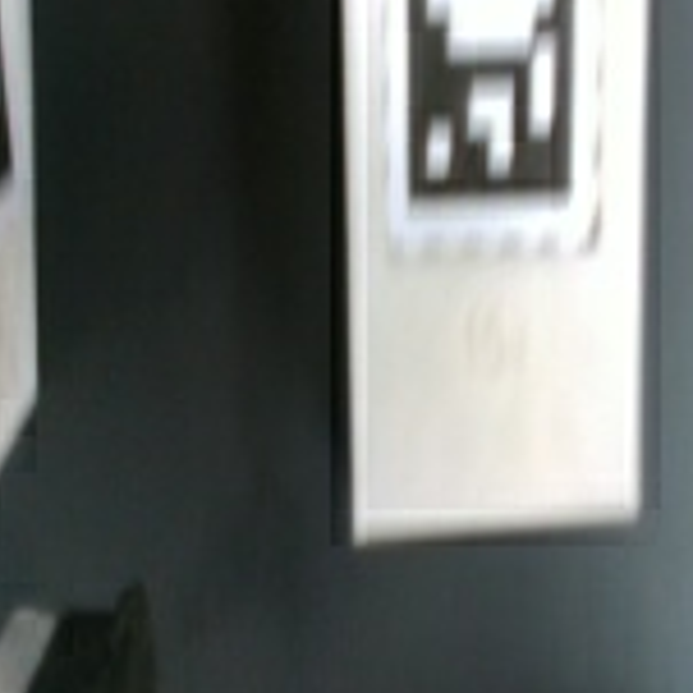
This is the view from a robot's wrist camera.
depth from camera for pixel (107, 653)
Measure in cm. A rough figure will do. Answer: 8 centimetres
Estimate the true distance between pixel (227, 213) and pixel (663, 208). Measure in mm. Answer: 73 millimetres
